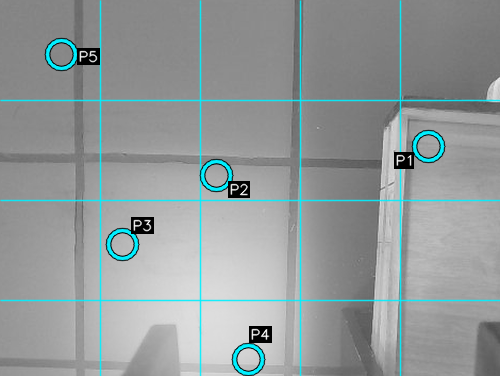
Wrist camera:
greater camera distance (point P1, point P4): point P4
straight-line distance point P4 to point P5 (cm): 39.5
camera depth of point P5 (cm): 56.6
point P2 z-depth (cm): 55.7
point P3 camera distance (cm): 56.8
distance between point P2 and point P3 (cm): 13.1
